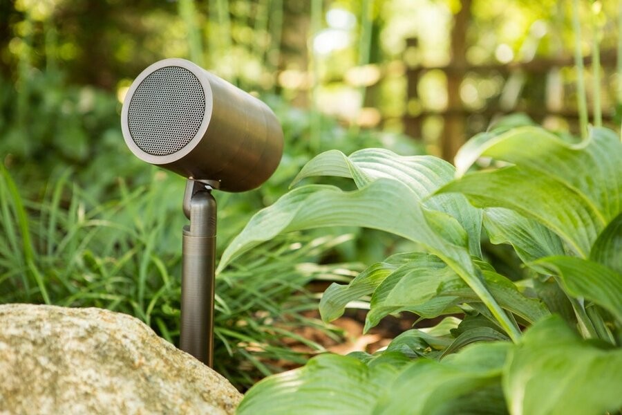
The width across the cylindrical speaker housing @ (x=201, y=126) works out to 0.10 m.
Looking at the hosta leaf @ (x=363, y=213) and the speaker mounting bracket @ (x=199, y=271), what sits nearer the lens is the hosta leaf.
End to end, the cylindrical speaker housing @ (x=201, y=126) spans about 0.16 m.
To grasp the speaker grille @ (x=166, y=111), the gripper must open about 0.09 m.
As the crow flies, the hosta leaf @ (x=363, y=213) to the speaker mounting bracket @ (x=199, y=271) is 0.23 m.
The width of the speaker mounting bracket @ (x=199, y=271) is 0.03 m.
